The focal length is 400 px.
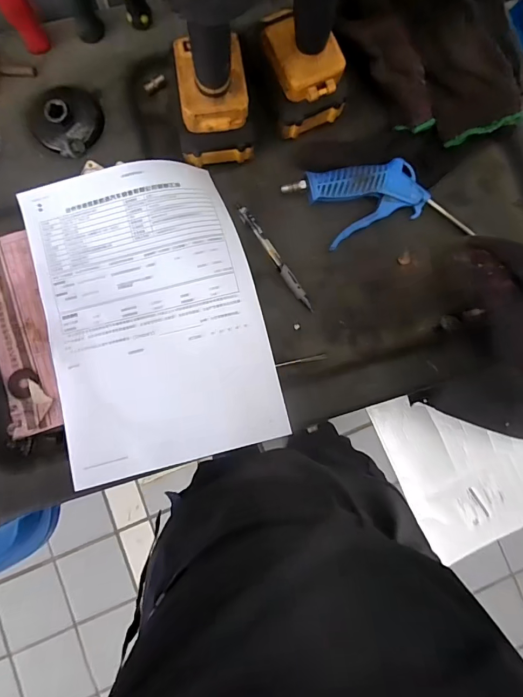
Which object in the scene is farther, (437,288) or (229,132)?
(437,288)

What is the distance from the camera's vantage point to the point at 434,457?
1.407 meters

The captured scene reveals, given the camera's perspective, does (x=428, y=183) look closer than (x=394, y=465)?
Yes

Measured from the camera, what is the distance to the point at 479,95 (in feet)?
1.305

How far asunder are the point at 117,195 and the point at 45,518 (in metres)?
0.540

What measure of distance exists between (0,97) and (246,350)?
1.179 feet

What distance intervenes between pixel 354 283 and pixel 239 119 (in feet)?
0.683

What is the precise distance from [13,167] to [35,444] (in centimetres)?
28.1

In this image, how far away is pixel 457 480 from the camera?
1412mm

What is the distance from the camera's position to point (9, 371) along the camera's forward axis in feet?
1.318

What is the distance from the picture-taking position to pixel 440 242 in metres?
0.449

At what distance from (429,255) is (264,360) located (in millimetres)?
223

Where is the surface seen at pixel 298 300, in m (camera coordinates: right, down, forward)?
(0.040, -0.053, 0.435)

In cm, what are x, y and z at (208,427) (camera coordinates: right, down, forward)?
(-5.3, 7.6, 40.2)

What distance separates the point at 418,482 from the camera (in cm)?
139.5

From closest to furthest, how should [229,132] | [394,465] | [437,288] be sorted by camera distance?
[229,132] → [437,288] → [394,465]

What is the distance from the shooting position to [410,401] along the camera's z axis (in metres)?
1.335

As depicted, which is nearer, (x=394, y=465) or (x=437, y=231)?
(x=437, y=231)

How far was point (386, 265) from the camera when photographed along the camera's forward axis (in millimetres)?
450

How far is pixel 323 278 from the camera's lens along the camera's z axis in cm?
44.6

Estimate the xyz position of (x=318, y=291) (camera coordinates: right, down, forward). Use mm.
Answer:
(63, -64, 445)

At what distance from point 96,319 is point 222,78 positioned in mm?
248

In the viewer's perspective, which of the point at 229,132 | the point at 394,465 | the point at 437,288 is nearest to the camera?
the point at 229,132
